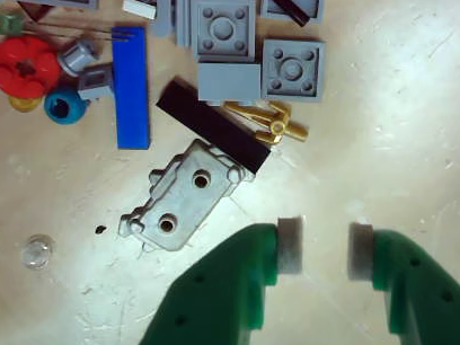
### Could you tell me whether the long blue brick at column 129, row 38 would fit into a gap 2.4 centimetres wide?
Yes.

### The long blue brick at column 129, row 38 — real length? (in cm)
My estimate is 5.0 centimetres.

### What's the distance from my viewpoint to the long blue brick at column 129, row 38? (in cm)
Around 15.7 centimetres.

